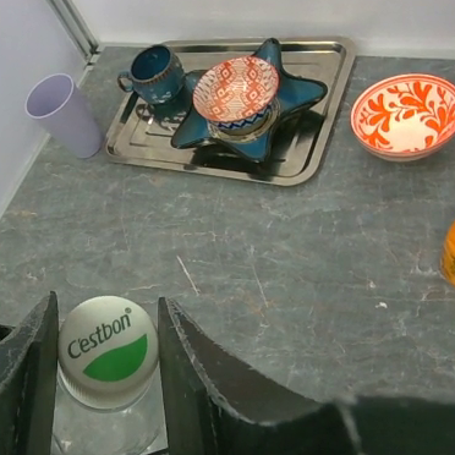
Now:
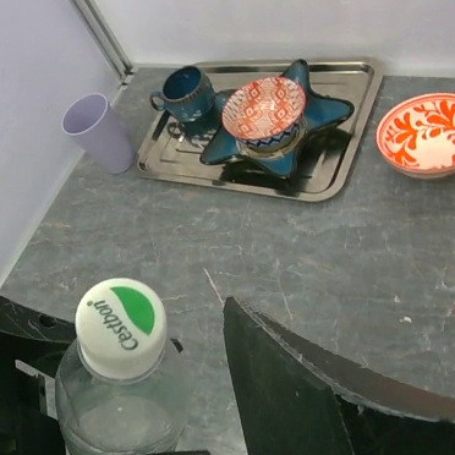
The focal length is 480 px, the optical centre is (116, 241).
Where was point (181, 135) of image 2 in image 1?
[151, 117]
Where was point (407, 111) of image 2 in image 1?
[381, 93]
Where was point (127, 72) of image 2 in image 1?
[93, 52]
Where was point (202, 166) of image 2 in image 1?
[173, 150]
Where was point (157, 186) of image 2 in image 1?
[127, 171]
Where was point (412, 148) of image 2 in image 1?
[386, 130]
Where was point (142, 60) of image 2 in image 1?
[108, 39]
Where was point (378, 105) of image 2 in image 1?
[351, 86]
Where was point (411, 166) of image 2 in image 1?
[385, 149]
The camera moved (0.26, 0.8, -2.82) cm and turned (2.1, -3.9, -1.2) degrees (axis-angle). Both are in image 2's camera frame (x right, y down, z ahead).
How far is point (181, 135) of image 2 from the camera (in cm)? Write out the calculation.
Match in image 1: (151, 117)
Lens distortion: small
Without the rotation = (151, 117) rotated by (-2.1, 3.9, 1.2) degrees = (186, 136)
Disparity in x = 186 − 181 = 5 px, too small to triangulate
Estimated depth ≈ 83.0 cm
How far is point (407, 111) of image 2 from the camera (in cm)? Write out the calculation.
Match in image 1: (381, 93)
Lens distortion: too large to triangulate
Estimated depth ≈ 59.3 cm
